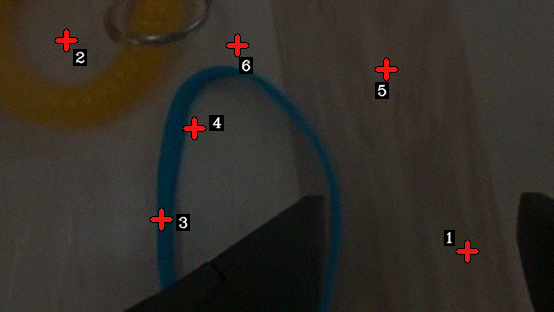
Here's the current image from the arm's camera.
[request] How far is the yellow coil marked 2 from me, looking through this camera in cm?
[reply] 13.8
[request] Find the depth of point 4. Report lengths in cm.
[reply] 13.2
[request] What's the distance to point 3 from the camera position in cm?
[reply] 13.0
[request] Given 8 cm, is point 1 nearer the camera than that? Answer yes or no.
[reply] No.
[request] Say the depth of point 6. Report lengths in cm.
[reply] 13.3
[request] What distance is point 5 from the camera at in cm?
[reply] 12.9
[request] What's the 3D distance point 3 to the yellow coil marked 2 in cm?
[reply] 4.9
